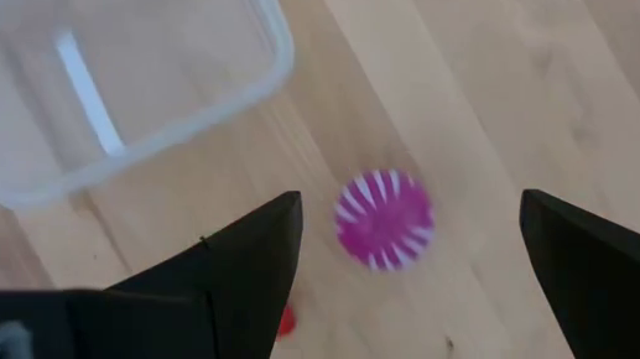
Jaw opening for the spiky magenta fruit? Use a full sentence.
The span of the spiky magenta fruit from edge to edge is 5.2 cm.
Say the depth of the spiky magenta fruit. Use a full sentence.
Along the camera's viewing axis, the spiky magenta fruit is 21.3 cm out.
